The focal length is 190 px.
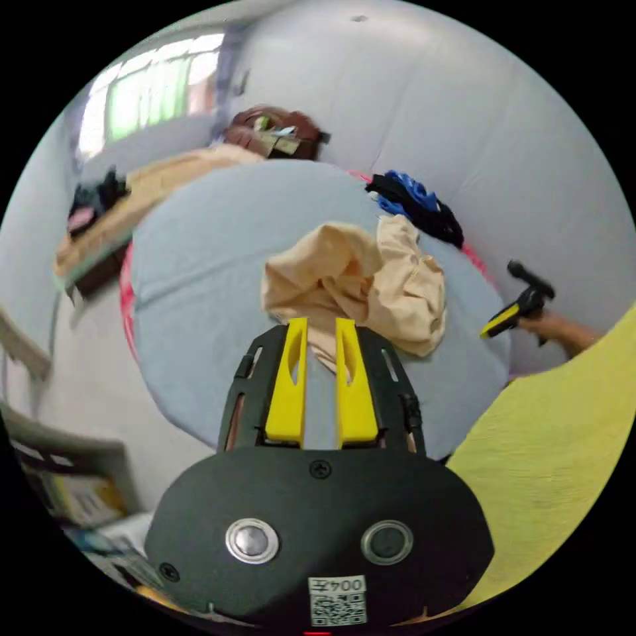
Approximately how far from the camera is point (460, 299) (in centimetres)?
52.8

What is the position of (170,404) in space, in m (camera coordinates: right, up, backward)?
(-0.249, -0.130, -0.230)

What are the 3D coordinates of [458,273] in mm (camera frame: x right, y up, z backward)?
(546, 208, -620)

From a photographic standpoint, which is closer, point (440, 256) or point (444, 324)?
point (444, 324)

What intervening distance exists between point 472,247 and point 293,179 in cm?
114.4

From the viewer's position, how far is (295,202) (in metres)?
0.592

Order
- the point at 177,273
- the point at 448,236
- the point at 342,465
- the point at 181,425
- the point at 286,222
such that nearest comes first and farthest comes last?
1. the point at 342,465
2. the point at 181,425
3. the point at 177,273
4. the point at 286,222
5. the point at 448,236

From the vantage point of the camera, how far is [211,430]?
23.0cm

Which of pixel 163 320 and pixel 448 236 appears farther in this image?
pixel 448 236

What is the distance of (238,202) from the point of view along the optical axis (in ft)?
1.752

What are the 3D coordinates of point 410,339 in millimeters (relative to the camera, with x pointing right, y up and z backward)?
(175, -29, -347)

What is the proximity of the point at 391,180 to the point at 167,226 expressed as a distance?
3.234 ft

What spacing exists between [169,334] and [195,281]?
0.431ft

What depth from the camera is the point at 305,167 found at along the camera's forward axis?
2.786ft

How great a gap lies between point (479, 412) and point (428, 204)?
854 mm

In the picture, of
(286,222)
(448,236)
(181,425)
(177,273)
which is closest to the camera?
(181,425)

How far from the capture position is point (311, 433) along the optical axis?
0.862ft

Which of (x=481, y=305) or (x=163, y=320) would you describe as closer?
(x=163, y=320)

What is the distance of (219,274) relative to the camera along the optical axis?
371mm

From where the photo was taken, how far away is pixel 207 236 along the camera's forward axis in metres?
0.424

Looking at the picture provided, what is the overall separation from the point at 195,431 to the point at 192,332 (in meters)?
0.175

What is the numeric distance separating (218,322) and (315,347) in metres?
0.188

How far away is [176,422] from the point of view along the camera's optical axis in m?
0.223
